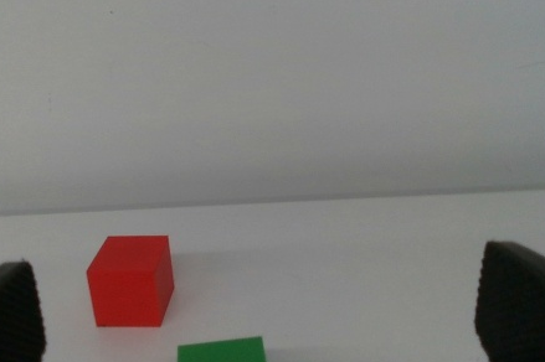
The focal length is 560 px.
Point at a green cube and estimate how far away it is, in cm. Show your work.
Position in the image: (229, 360)
Edge pixels: (178, 357), (265, 357)
Size in the image = 265 - 178 = 87 px
True size ≈ 4.7 cm
Distance = focal length × true size / size in the image = 560 × 4.7 / 87 = 30.3 cm
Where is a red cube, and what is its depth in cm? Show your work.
Position in the image: (129, 273)
Edge pixels: (130, 236), (130, 325)
Size in the image = 325 - 236 = 89 px
True size ≈ 6.6 cm
Distance = focal length × true size / size in the image = 560 × 6.6 / 89 = 41.5 cm
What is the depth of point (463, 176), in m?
0.666
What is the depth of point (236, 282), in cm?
45.9
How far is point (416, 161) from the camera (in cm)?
65.8
